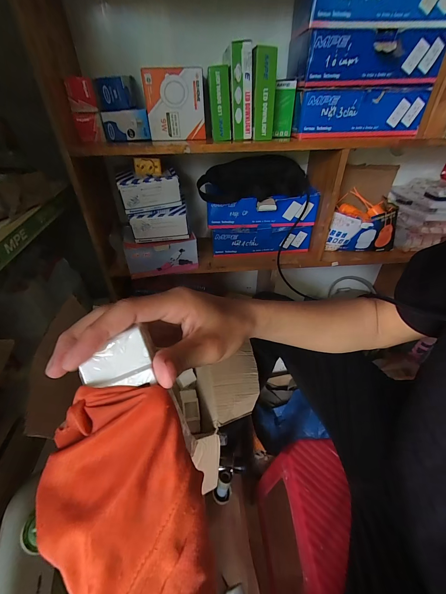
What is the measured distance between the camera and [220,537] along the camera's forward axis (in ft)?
2.160

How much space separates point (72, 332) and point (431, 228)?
93.4 cm

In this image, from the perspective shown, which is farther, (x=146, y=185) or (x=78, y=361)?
(x=146, y=185)

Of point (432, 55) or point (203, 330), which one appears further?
point (432, 55)

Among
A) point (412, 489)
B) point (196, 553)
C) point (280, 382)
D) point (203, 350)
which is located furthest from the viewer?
point (280, 382)

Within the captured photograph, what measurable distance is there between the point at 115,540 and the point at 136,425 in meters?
0.050

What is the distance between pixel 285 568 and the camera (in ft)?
2.391

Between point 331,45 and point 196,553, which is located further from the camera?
point 331,45

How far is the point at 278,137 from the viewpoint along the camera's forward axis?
624 mm

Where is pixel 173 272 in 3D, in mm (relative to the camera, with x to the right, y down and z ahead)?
(-135, -68, 700)

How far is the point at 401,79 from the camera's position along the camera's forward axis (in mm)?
555

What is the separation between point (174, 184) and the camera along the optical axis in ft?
2.027

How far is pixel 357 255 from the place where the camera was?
76.1 cm

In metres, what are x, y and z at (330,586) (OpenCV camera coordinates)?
(0.163, 0.440, 0.390)

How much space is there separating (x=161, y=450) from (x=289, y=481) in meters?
0.500

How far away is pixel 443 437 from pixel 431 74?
0.735 m

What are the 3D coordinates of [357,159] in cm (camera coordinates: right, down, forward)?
(40.1, -40.8, 76.3)

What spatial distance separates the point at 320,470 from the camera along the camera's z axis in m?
0.514

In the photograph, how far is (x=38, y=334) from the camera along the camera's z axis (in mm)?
663

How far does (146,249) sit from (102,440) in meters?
0.547

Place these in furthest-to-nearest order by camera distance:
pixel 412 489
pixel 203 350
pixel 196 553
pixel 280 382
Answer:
1. pixel 280 382
2. pixel 412 489
3. pixel 203 350
4. pixel 196 553

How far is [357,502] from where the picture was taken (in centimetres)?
37.6

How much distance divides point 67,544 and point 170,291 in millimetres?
146
